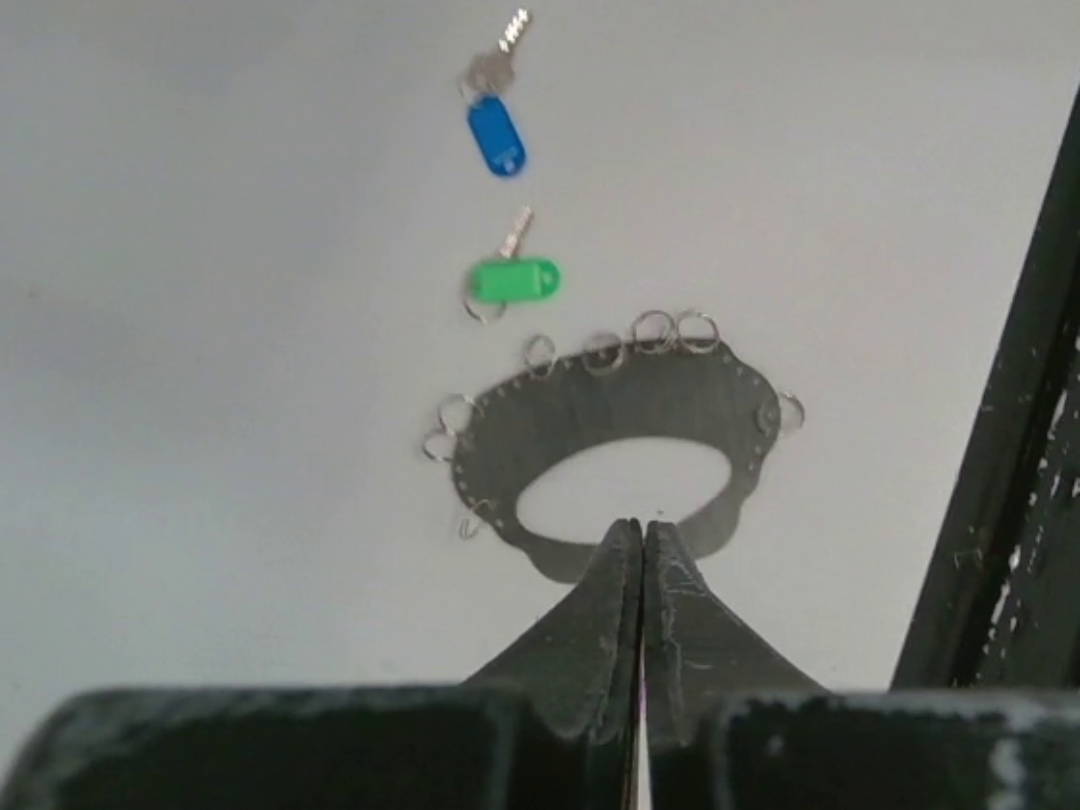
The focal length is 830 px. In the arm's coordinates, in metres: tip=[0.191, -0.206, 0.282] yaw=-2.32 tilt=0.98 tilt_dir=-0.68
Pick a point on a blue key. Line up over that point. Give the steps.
Blue key: pixel (492, 126)
Spot straight below the gripper: (713, 523)
Error right in the image ≈ -0.116 m
Error up in the image ≈ 0.216 m
Image right, in the arm's axes = (cos(yaw), sin(yaw)) = (cos(-2.32), sin(-2.32)) = (-0.681, -0.732)
Image up, in the arm's axes = (-sin(yaw), cos(yaw)) = (0.732, -0.681)
Move = error right × image right + error up × image up = -0.116 × (-0.681, -0.732) + 0.216 × (0.732, -0.681) = (0.237, -0.062) m
New position = tip + move = (0.191, -0.206) + (0.237, -0.062) = (0.428, -0.268) m
Distance to move = √(0.237² + (-0.062)²) = 0.245 m
Lined up before moving (within 0.02 m)? 0.245 ≥ 0.02, so no
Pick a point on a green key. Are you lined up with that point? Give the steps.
Green key: pixel (519, 278)
Spot straight below the gripper: (713, 523)
Error right in the image ≈ -0.099 m
Error up in the image ≈ 0.129 m
Image right, in the arm's axes = (cos(yaw), sin(yaw)) = (cos(-2.32), sin(-2.32)) = (-0.681, -0.732)
Image up, in the arm's axes = (-sin(yaw), cos(yaw)) = (0.732, -0.681)
Move = error right × image right + error up × image up = -0.099 × (-0.681, -0.732) + 0.129 × (0.732, -0.681) = (0.162, -0.015) m
New position = tip + move = (0.191, -0.206) + (0.162, -0.015) = (0.353, -0.221) m
Distance to move = √(0.162² + (-0.015)²) = 0.163 m
Lined up (within 0.02 m)? 0.163 ≥ 0.02, so no
